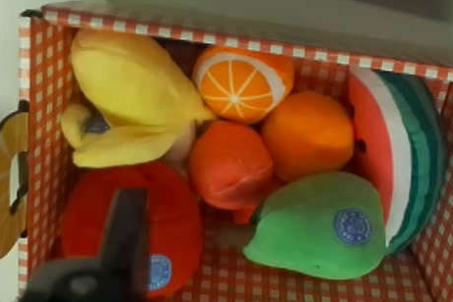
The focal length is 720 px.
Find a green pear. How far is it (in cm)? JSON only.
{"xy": [326, 226], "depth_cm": 38.0}
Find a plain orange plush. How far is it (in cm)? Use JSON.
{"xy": [309, 134], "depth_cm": 41.2}
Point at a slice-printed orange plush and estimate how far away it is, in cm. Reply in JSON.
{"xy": [243, 82], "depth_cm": 40.0}
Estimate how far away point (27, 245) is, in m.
0.396
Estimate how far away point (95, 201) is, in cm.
38.2
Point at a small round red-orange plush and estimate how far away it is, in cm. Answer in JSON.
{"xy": [229, 162], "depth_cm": 40.1}
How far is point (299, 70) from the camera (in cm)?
44.0
